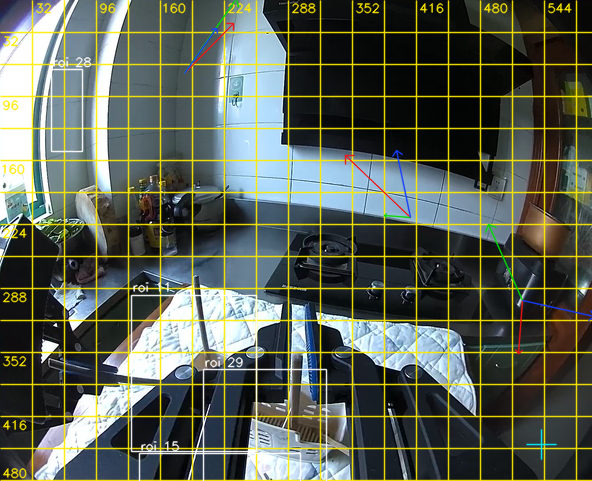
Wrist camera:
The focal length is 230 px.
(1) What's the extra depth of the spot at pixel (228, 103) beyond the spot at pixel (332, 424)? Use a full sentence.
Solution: The camera's distance to the spot at pixel (228, 103) is greater than its distance to the spot at pixel (332, 424) by 0.621 m.
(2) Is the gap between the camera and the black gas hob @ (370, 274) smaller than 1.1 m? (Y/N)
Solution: Y
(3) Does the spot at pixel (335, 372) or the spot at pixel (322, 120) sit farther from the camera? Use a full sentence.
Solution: Of the spot at pixel (335, 372) and the spot at pixel (322, 120), the one sitting further away is the spot at pixel (322, 120).
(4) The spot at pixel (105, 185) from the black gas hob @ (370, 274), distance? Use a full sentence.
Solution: The distance of the spot at pixel (105, 185) from the black gas hob @ (370, 274) is about 1.120 m.
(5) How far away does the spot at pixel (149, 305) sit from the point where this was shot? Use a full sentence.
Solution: The z-distance from the camera to the spot at pixel (149, 305) is 0.710 m.
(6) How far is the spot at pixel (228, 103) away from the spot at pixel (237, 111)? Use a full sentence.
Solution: The direct distance between the spot at pixel (228, 103) and the spot at pixel (237, 111) works out to 0.071 m.
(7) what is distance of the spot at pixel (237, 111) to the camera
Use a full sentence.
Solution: The distance between the lens and the spot at pixel (237, 111) is 0.873 m.
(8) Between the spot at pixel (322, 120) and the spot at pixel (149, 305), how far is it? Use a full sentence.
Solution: The actual distance between the spot at pixel (149, 305) and the spot at pixel (322, 120) is close to 0.958 m.
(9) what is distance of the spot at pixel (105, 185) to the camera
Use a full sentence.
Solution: The z-distance from the camera to the spot at pixel (105, 185) is 0.687 m.
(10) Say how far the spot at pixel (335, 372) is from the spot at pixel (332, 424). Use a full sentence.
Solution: The estimated distance from the spot at pixel (332, 424) to the spot at pixel (335, 372) is 0.253 m.
